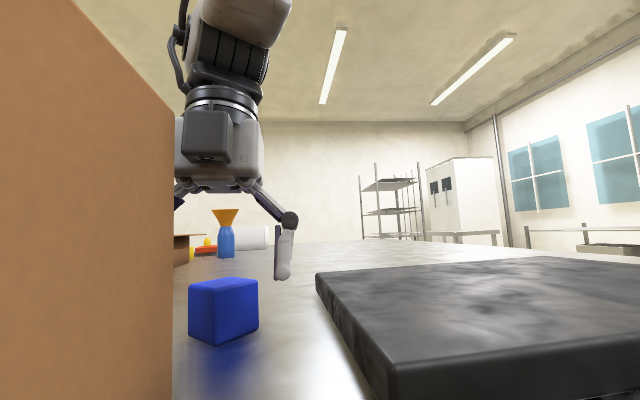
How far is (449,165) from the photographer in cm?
436.1

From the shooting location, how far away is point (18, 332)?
0.219 feet

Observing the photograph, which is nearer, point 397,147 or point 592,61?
point 592,61

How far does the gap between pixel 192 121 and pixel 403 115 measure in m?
6.053

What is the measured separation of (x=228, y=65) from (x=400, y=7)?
3410mm

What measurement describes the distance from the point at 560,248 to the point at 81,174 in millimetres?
5586

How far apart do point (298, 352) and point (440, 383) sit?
11.8 cm

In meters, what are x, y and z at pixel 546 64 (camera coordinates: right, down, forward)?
(3.479, -2.081, 4.060)

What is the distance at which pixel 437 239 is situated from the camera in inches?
188.57

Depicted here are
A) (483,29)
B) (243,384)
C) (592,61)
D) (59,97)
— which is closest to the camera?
(59,97)

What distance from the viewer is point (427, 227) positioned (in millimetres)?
5736

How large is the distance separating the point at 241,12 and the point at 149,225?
0.175 meters

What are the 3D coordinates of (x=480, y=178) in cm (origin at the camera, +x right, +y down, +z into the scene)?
(259.0, -34.7, 426.7)

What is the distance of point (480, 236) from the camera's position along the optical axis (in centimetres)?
414.8

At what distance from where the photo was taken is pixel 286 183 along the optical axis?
5476 mm

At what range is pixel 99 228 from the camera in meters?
0.098

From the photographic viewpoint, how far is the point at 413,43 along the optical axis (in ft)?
11.280

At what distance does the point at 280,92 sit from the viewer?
4479 mm

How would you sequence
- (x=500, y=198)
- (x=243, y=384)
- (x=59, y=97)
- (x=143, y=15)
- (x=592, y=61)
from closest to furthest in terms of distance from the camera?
(x=59, y=97) → (x=243, y=384) → (x=143, y=15) → (x=592, y=61) → (x=500, y=198)

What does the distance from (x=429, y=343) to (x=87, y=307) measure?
159mm

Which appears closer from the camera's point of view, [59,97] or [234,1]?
[59,97]

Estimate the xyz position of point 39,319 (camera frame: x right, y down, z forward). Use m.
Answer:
(-0.077, 0.033, 0.073)

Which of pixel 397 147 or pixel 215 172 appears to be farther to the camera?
pixel 397 147
